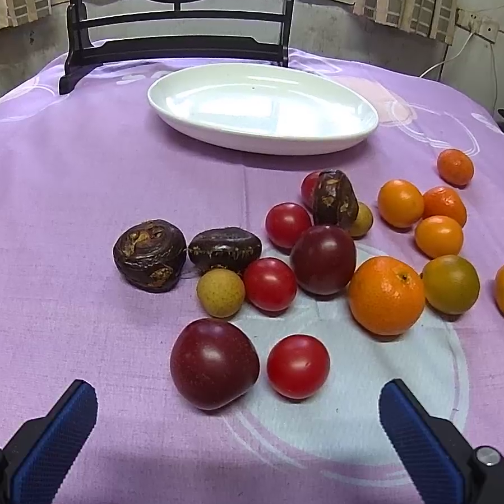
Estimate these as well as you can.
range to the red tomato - 15 cm
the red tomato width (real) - 3 cm
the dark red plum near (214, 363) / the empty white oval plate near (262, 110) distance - 33 cm
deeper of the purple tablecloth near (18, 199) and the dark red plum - The purple tablecloth
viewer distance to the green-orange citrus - 18 cm
